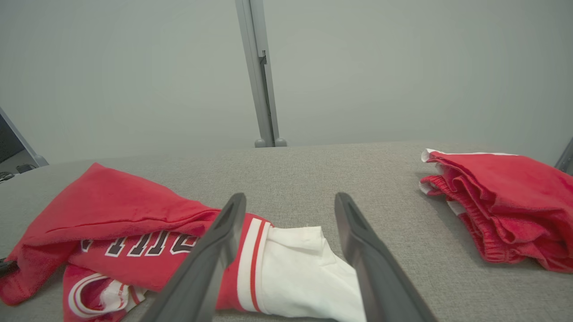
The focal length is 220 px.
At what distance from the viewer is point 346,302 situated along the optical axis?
0.163 metres

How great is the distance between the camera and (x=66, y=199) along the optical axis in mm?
202

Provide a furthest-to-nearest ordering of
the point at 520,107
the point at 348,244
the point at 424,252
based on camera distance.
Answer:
the point at 520,107 → the point at 424,252 → the point at 348,244

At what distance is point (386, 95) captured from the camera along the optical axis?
640mm

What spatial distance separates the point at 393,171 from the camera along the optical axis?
1.050 ft

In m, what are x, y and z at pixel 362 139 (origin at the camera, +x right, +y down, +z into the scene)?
(0.253, -0.130, 0.729)

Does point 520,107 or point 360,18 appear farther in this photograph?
point 520,107

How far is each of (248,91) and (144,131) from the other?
42.2 cm

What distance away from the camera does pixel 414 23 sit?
1.747ft

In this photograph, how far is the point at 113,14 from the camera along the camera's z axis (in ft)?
1.917

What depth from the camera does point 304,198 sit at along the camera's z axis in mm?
281

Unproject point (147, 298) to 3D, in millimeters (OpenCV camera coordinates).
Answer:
(-121, 104, 191)

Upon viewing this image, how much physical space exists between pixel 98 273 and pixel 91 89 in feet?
2.667

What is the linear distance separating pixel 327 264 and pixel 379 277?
0.432 feet

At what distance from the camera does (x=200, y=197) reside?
0.303 m

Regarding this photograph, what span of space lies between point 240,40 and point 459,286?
26.96 inches

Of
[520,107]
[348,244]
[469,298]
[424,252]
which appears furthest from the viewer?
[520,107]

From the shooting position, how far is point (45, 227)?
18.6 centimetres

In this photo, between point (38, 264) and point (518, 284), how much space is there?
1.360ft

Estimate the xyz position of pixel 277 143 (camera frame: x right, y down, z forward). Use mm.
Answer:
(-28, -123, 769)

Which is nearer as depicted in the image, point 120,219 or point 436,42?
point 120,219

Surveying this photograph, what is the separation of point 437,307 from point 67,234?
0.992ft

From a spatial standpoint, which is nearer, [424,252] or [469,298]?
[469,298]
